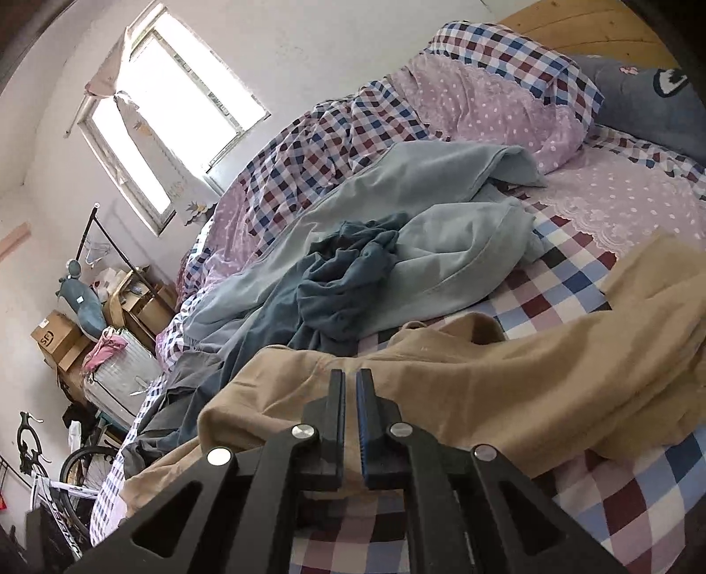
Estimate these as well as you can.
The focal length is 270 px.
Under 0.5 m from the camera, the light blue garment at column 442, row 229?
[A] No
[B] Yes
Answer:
B
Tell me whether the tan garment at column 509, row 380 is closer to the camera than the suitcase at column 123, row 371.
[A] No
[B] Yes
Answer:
B
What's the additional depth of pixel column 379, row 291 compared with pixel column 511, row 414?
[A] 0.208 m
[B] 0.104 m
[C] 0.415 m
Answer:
A
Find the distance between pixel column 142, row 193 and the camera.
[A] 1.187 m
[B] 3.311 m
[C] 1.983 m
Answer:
A
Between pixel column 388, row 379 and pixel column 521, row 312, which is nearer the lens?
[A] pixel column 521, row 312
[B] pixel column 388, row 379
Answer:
B
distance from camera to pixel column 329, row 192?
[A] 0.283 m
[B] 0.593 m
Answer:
B
